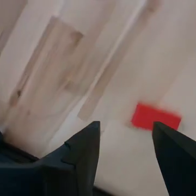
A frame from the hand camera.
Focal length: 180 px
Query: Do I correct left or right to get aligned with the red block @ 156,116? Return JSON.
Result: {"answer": "right"}
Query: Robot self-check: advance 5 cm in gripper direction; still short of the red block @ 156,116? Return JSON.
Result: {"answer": true}
